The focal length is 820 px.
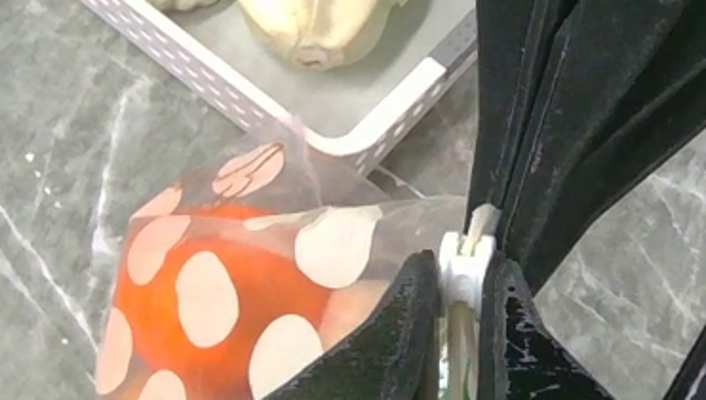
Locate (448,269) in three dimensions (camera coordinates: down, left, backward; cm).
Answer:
(1.1, -1.6, -13.5)

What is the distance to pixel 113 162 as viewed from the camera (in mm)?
435

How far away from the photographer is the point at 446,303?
0.117 m

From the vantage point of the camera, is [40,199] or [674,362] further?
[40,199]

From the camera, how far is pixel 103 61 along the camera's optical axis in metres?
0.456

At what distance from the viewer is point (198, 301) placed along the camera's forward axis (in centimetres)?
26.2

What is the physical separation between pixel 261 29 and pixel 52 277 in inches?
5.96

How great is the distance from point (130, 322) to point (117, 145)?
17.1 centimetres

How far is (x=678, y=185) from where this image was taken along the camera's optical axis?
16.66 inches

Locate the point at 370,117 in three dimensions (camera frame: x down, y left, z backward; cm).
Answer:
(-3.5, -0.8, -34.7)

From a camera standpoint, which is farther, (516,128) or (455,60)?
(455,60)

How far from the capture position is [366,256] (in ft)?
0.728

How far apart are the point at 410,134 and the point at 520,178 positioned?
29.8 centimetres

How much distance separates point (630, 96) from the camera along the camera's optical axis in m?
0.141

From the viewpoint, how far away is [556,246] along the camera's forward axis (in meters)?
0.153

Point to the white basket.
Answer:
[177, 40]

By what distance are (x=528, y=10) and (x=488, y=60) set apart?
1.2cm

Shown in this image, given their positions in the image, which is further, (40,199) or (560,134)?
(40,199)
